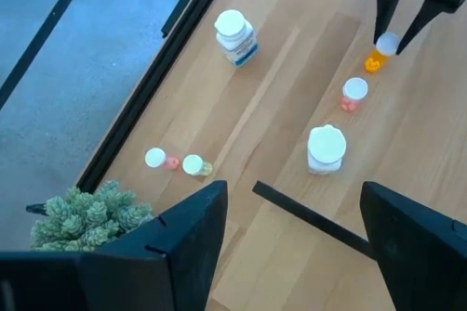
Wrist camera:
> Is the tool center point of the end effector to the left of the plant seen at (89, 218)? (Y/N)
N.
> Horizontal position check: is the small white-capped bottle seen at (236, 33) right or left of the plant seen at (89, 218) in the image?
right
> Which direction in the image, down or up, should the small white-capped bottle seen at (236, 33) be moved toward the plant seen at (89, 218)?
down
